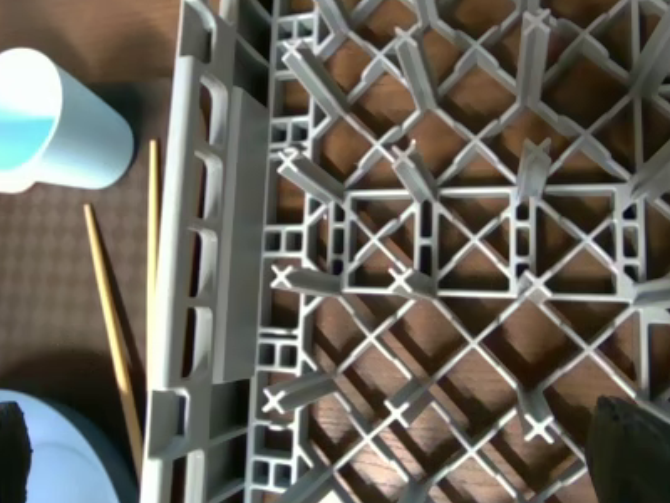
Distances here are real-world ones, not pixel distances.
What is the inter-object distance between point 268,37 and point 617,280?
245 millimetres

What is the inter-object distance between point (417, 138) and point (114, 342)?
0.230 metres

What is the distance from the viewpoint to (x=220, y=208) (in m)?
0.285

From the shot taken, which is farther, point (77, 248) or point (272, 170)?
point (77, 248)

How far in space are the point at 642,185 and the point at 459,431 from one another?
5.88 inches

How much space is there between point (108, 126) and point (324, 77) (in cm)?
15.4

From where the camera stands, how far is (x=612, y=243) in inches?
10.86

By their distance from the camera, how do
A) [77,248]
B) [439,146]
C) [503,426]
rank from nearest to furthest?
[503,426] → [439,146] → [77,248]

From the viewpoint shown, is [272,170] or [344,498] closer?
[344,498]

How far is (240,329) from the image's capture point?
0.302 meters

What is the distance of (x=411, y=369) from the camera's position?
11.83 inches

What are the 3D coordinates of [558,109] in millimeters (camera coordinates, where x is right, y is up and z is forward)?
(119, 76, 294)

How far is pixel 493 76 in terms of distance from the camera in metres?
0.306

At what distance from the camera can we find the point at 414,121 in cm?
31.0

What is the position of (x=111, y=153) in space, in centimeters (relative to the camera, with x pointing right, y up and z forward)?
(-14.6, 6.4, 34.8)

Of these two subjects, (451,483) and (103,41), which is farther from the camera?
(103,41)

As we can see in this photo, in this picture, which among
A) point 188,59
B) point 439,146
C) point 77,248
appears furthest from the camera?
point 77,248

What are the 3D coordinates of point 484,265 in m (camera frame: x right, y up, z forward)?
(0.079, -0.008, 0.292)

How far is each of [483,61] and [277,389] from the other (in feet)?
0.680

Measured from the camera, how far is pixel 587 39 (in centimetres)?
28.0

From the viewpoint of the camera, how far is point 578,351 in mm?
272

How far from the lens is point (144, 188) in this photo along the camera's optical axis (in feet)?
1.198

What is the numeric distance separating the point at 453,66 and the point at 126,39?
241mm
